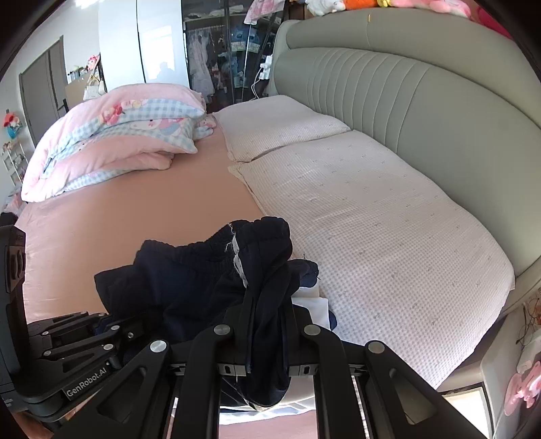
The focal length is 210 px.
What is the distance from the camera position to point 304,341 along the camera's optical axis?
0.073 metres

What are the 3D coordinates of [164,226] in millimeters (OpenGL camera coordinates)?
(-240, 20, -426)

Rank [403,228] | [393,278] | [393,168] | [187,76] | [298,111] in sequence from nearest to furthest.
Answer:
[393,278]
[403,228]
[393,168]
[298,111]
[187,76]

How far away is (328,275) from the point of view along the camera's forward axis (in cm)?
27.1

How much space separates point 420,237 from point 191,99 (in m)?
0.731

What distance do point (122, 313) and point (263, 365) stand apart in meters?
0.132

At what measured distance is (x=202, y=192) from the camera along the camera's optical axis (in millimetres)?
505

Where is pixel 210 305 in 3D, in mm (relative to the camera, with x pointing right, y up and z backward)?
(-44, -50, -139)

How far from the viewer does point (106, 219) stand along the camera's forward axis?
45.6 centimetres

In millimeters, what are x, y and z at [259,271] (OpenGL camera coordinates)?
(-6, -19, -107)

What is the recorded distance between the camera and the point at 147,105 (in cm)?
48.5

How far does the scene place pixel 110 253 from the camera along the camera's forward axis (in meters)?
0.374

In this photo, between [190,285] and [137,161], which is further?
[137,161]

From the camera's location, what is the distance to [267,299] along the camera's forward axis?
95 millimetres

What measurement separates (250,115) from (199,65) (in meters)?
1.131

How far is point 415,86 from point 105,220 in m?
0.893

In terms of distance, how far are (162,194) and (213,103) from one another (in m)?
1.588

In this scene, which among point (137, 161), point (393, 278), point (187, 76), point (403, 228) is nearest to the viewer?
point (393, 278)

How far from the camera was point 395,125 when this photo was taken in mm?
422

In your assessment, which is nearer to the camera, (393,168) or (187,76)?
(393,168)

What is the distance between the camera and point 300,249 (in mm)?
324

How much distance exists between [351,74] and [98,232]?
0.887m

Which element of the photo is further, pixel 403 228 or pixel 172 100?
pixel 172 100
